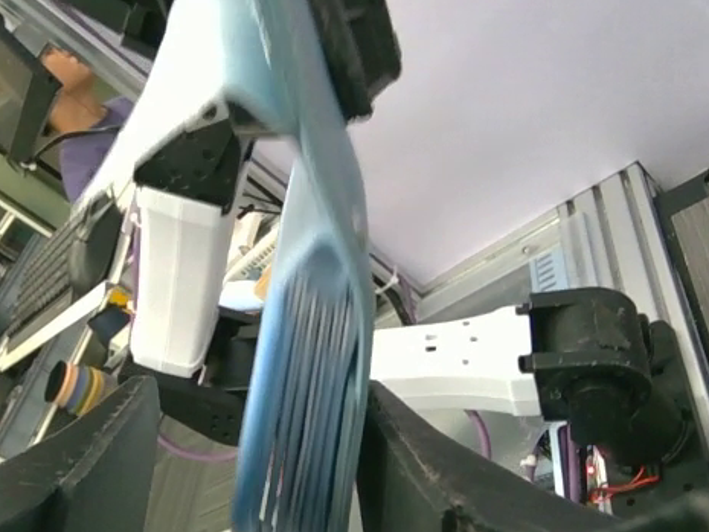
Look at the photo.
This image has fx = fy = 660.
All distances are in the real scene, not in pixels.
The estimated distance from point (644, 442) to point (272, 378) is 420 mm.
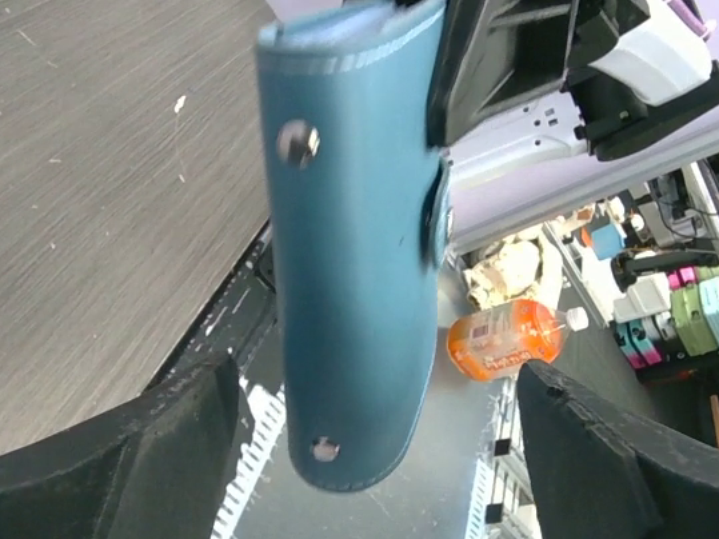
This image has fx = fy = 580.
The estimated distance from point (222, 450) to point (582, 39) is 268 mm.
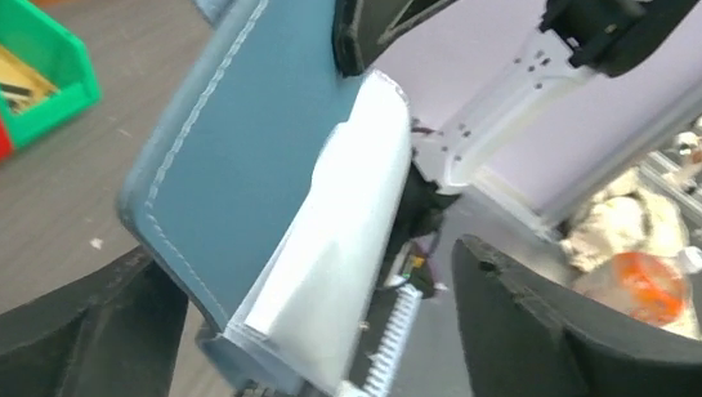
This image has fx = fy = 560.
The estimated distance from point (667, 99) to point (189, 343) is 724 mm.
